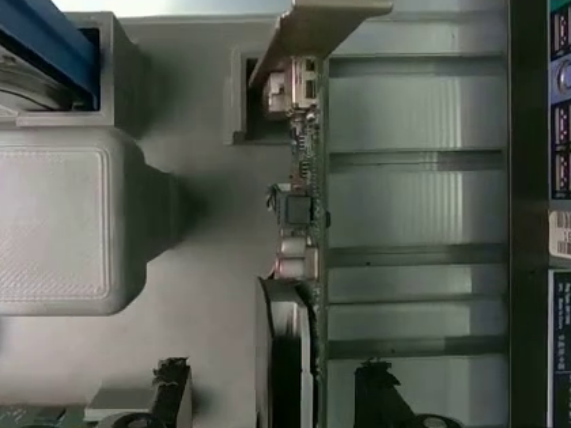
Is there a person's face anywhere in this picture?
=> No, there's no face in the picture.
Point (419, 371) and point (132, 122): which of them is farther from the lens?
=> Of point (419, 371) and point (132, 122), the one with the larger depth is point (419, 371).
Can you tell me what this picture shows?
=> It shows an overhead view of a thin green circuit board standing on edge beside a slotted grey rack, with a pale rounded object and a blue item in a grey holder on the left, and dark gripper parts along the bottom edge.
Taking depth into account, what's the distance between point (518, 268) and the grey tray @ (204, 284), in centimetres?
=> The vector from point (518, 268) to the grey tray @ (204, 284) has a length of 12.6 cm.
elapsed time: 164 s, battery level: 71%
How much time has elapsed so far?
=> 164 seconds
